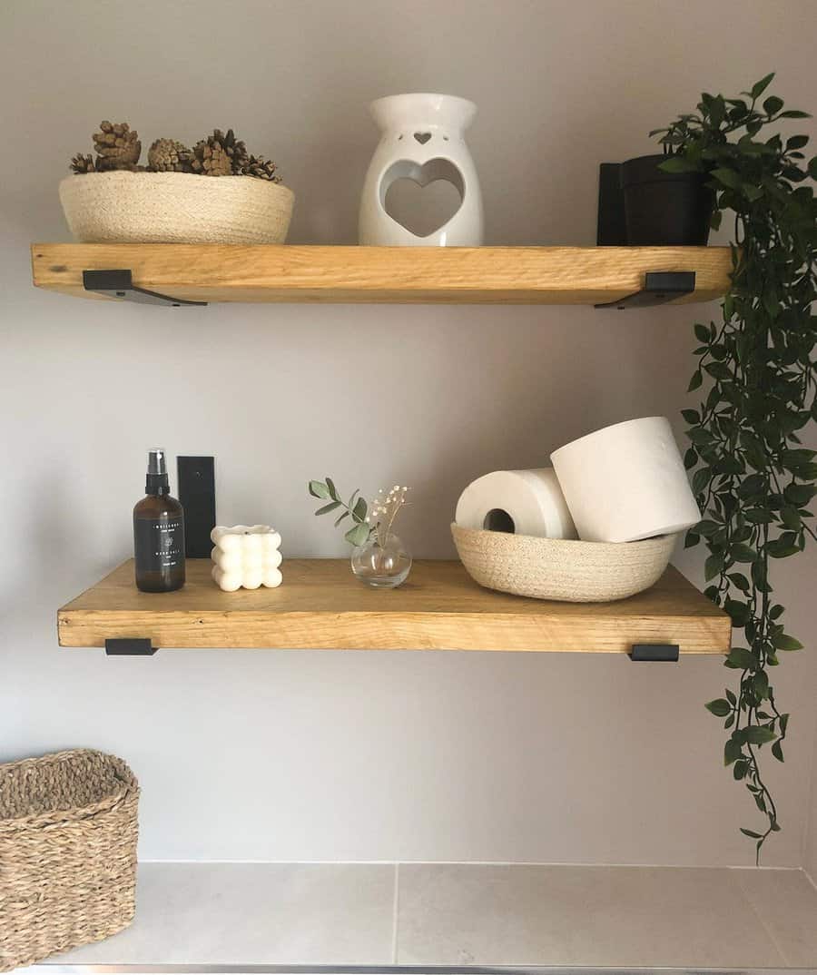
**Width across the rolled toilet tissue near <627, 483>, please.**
0.11 m or so.

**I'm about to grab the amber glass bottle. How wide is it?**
Best guess: 0.04 m.

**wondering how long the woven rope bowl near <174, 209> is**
Looks like 0.19 m.

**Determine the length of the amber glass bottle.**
Around 0.13 m, longest side.

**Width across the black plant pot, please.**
About 0.10 m.

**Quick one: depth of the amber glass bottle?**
Its depth is about 1.30 m.

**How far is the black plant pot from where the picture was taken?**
1.25 m.

